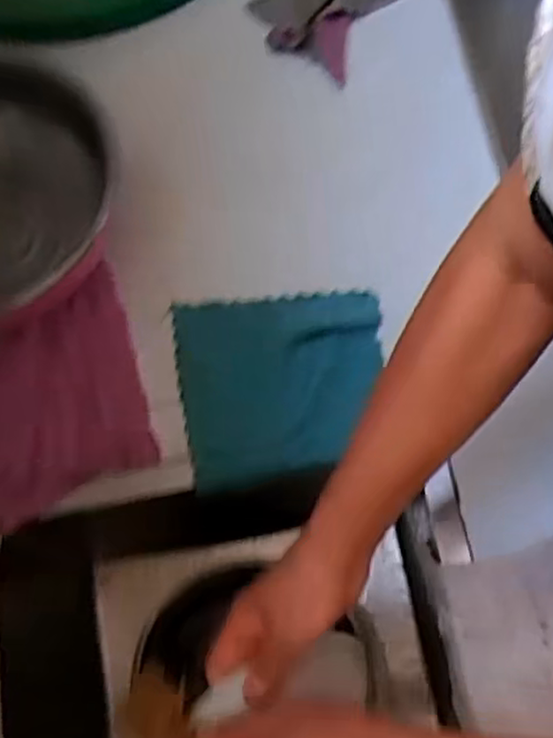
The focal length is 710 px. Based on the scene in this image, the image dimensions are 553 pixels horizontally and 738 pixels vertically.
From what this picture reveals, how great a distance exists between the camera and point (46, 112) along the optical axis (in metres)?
0.690

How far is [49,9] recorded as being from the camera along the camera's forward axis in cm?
76.6

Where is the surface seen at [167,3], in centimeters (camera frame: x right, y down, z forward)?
(-10.1, -35.7, 77.8)

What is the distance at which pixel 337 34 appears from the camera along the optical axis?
73.6 centimetres

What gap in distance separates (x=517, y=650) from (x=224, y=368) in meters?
0.328

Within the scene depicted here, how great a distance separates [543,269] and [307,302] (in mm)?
278

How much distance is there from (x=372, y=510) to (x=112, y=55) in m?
0.533

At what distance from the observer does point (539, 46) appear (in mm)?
305

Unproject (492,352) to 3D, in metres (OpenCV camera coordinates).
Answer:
(0.125, -0.007, 0.396)

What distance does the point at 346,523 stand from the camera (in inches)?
16.44

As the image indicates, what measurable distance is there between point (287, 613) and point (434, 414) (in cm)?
14.8

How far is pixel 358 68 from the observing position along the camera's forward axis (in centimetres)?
73.8

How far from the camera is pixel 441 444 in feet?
1.354

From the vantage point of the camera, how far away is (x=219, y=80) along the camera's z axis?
0.745 metres

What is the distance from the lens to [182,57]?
738 mm

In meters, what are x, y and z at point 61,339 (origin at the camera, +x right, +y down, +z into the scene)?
(-0.172, -0.018, 0.617)
